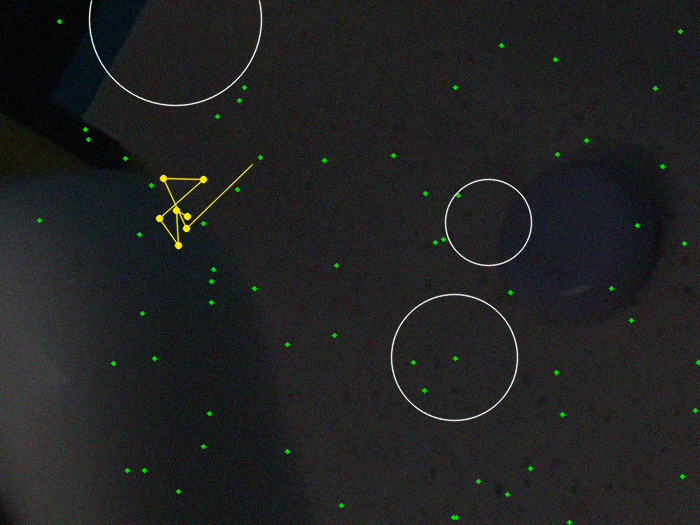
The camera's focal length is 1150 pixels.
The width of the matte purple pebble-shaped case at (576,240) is five centimetres.
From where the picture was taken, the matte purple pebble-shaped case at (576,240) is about thirty-two centimetres away.
